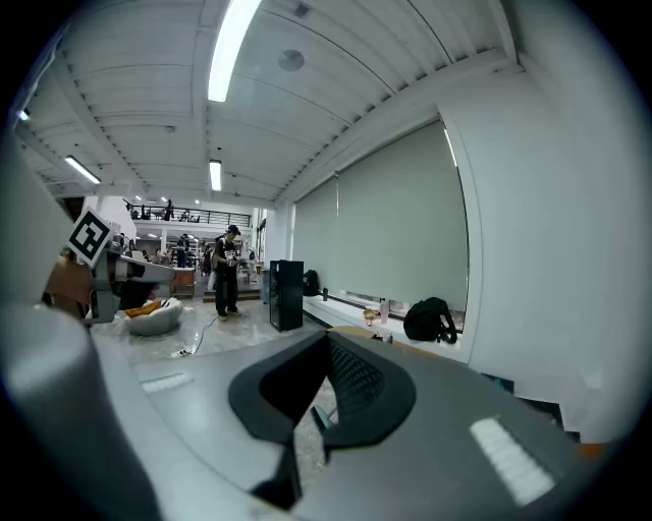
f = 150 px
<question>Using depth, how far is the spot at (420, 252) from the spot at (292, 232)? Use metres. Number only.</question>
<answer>3.07</answer>
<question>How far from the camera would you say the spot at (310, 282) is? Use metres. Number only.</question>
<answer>2.80</answer>
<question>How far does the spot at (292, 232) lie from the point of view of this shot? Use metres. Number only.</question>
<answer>3.79</answer>
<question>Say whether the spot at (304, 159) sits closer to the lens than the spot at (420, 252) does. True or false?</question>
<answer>False</answer>
